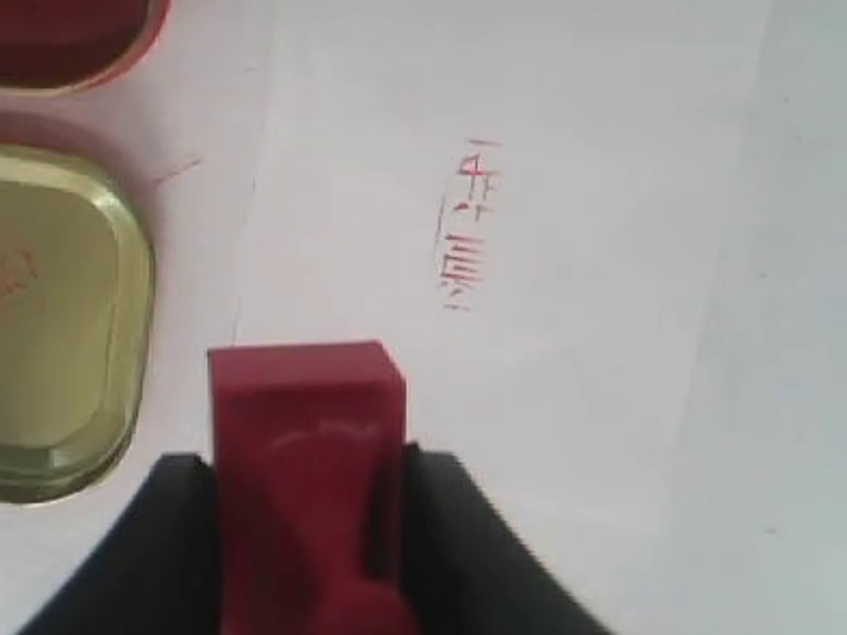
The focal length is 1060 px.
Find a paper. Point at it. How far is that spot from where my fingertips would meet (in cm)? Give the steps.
Where the fingertips would meet: at (307, 531), depth ≈ 12.0 cm
Paper: at (515, 78), depth ≈ 23.6 cm
Forward = object depth - fingertip depth = 23.6 - 12.0 = 11.6 cm
Right of the fingertips ≈ 4.8 cm
Down from the fingertips ≈ -6.9 cm
Total distance = √(forward² + right² + down²) = √(11.6² + 4.8² + (-6.9)²) = 14.3 cm
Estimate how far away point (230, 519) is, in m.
0.110
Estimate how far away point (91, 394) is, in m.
0.254
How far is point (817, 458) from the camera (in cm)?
24.6
